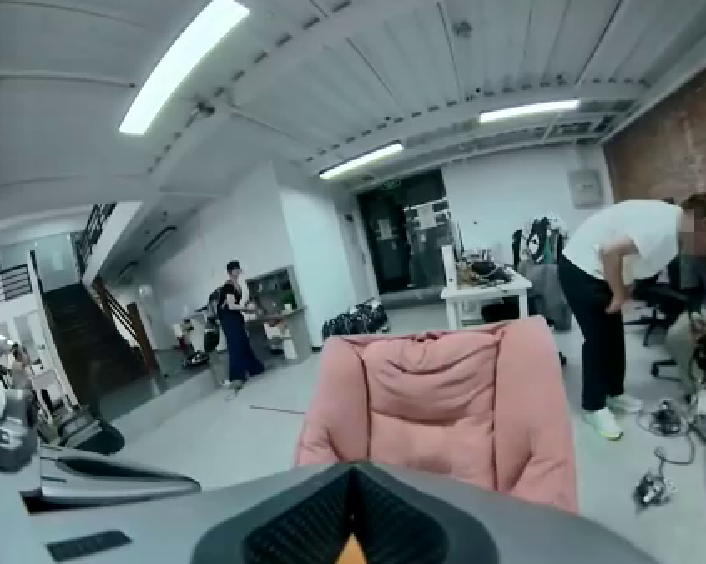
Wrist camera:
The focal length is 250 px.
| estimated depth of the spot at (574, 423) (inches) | 40.7 |
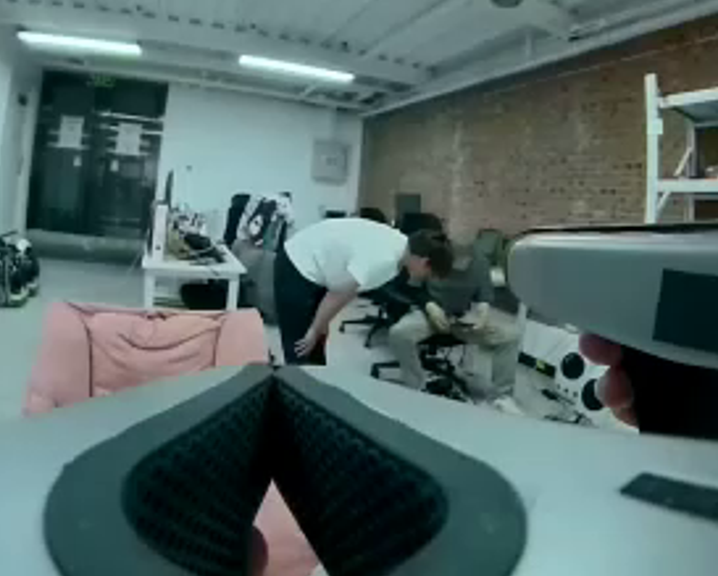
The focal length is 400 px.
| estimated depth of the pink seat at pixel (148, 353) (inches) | 40.3 |
